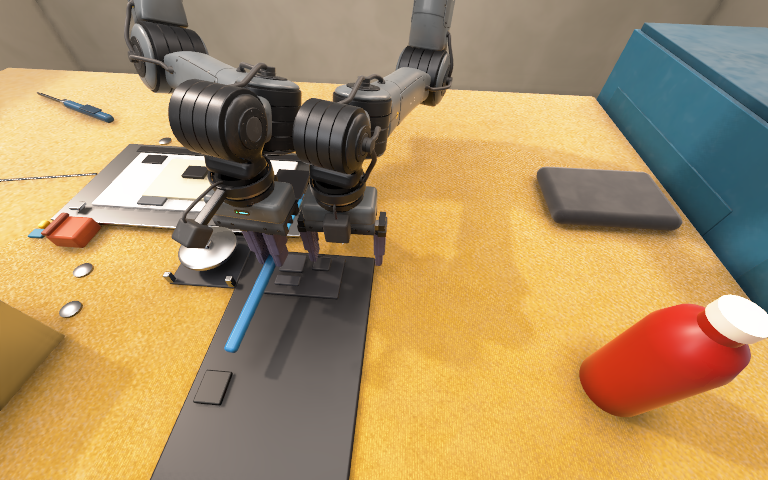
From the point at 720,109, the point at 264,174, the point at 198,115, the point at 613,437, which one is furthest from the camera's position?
the point at 720,109

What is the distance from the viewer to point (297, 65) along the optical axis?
2.54 metres

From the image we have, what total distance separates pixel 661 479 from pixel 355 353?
0.38 meters

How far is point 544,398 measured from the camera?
0.41 metres

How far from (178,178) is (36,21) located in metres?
3.13

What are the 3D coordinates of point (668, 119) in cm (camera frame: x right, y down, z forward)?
(64.6, -27.4, 71.3)

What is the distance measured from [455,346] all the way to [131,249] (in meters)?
0.58

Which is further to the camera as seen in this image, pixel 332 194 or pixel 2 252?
pixel 2 252

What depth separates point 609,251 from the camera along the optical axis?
22.66 inches

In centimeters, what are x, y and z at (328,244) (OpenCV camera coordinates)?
(-10.1, 0.8, 57.4)

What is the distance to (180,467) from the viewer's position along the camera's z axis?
353mm

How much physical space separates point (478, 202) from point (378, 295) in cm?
30.3

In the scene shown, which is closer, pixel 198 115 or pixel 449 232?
pixel 198 115

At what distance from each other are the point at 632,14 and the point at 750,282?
8.268 ft

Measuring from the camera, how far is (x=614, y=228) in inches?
24.14

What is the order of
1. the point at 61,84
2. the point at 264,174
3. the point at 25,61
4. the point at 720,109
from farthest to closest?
the point at 25,61, the point at 61,84, the point at 720,109, the point at 264,174

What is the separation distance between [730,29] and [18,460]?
5.159 feet

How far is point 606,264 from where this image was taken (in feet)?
1.83

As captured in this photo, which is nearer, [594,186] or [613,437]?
[613,437]

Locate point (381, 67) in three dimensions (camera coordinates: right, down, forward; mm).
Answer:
(-20, -1379, 2511)

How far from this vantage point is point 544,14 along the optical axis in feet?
7.13

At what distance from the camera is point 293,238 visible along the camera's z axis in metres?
0.58

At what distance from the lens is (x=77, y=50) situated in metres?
2.57
